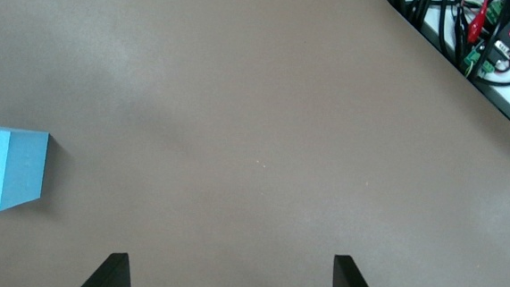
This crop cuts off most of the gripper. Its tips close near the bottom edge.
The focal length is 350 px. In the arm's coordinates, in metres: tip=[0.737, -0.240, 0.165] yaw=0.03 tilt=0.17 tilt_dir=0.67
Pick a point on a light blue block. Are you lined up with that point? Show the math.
Light blue block: pixel (4, 157)
Going straight down, the gripper lands at: (218, 211)
Gap right in the picture ~ -0.158 m
Gap up in the picture ~ 0.057 m
Picture right, in the arm's axes = (cos(yaw), sin(yaw)) = (cos(0.03), sin(0.03)) = (1.000, 0.030)
Picture up, in the arm's axes = (-sin(yaw), cos(yaw)) = (-0.030, 1.000)
Move = gap right * picture right + gap up * picture up = -0.158 * (1.000, 0.030) + 0.057 * (-0.030, 1.000) = (-0.160, 0.052) m
Target = tip + move = (0.737, -0.240) + (-0.160, 0.052) = (0.577, -0.188) m
Distance to move = sqrt((-0.160)**2 + 0.052**2) = 0.168 m
Lined up (within 0.02 m)? 0.168 >= 0.02, so no
